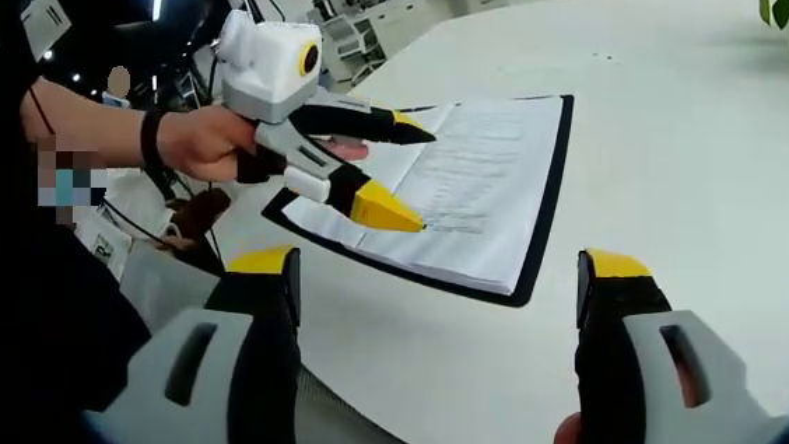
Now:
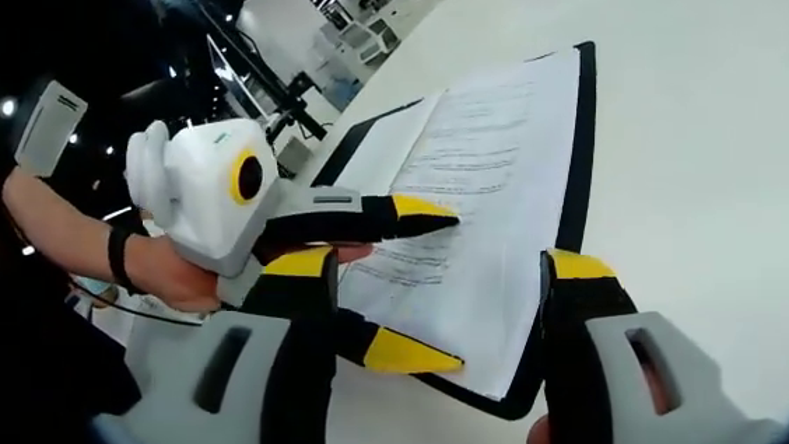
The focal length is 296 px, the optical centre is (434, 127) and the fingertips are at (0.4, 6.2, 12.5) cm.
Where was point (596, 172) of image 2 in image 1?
[560, 203]
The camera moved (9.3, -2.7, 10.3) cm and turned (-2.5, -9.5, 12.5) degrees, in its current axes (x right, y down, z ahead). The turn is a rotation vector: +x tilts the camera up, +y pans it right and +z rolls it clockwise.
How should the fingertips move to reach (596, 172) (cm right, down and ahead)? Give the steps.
In image 1: (560, 203)
Lens distortion: noticeable, but triangulation still works here
Without the rotation = (560, 203) rotated by (2.5, 9.5, -12.5) degrees = (635, 159)
Shift in x = 635 - 596 = 39 px
Pixels from centre = 635 - 434 = 201 px
Depth = (focal length · move right - pixels from centre · move ahead) / shift = (296 · 9.3 - 201 · 10.3) / 39 = (2752.8 - 2070.3) / 39 = 682.5 / 39 = 17.5 cm
Right of the camera ≈ 10.9 cm
Down from the camera ≈ 3.0 cm
Offset = (right, down, depth) - fingertips = (10.9, 3.0, 17.5) - (0.4, 6.2, 12.5) = (10.5, -3.2, 5.0) cm
Between the fingers? no
